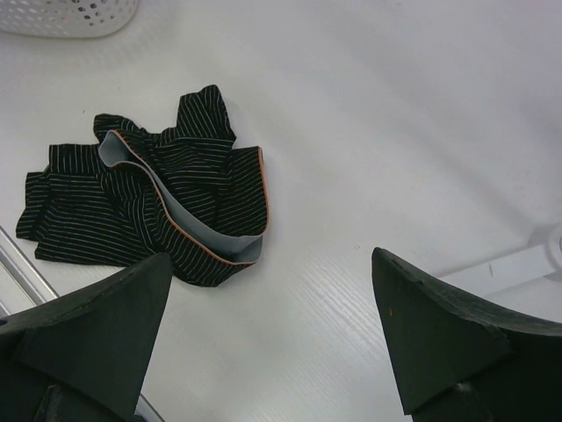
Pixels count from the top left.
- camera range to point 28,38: 39.0cm
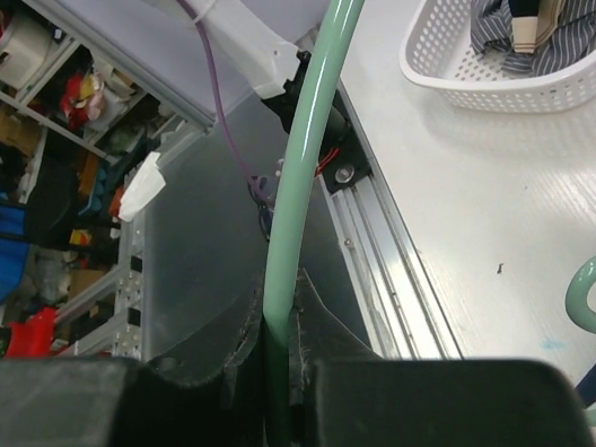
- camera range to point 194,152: 92.7cm
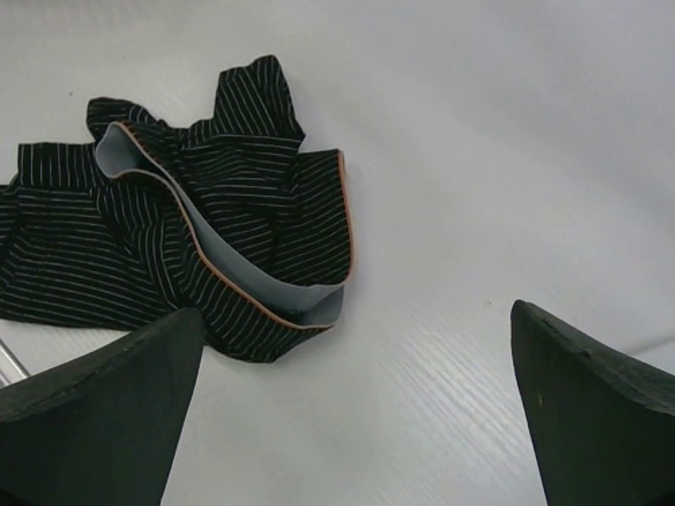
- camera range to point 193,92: 38.5cm
